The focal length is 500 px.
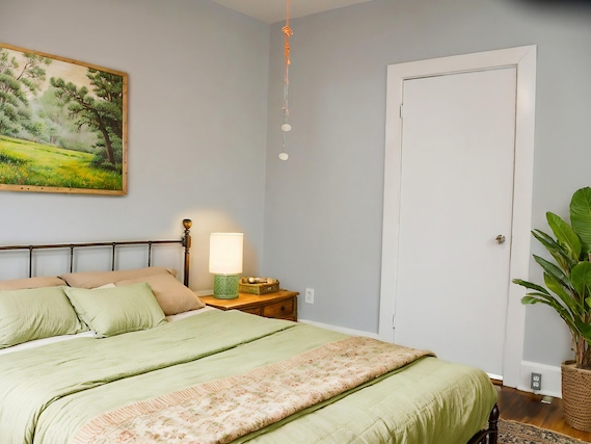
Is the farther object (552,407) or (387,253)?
(387,253)

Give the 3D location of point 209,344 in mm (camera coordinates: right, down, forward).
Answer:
(-420, 597, 2450)

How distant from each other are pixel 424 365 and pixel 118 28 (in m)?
2.91

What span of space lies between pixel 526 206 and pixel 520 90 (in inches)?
30.3

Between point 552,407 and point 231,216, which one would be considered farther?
point 231,216

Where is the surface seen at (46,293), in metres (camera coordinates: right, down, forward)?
(-1.30, 0.37, 2.60)

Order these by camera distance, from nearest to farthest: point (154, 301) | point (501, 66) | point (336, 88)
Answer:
point (154, 301), point (501, 66), point (336, 88)

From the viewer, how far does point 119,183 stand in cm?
347

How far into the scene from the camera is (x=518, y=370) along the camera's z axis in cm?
341

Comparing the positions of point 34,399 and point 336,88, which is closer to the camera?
point 34,399

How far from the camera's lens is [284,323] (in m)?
2.91

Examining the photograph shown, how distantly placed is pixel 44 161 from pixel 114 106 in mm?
644

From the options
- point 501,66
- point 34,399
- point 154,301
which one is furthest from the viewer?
point 501,66

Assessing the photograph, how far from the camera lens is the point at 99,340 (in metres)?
2.50

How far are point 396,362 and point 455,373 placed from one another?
26 cm

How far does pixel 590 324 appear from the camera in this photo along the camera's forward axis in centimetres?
274

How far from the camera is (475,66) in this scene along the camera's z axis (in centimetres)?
355

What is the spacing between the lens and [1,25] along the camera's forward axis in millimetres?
2854

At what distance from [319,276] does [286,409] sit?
2.75 m

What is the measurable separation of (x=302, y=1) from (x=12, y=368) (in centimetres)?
337

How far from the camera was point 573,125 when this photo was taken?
323 centimetres

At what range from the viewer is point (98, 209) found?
336 cm

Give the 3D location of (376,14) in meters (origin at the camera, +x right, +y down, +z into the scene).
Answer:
(0.64, -1.65, 4.02)
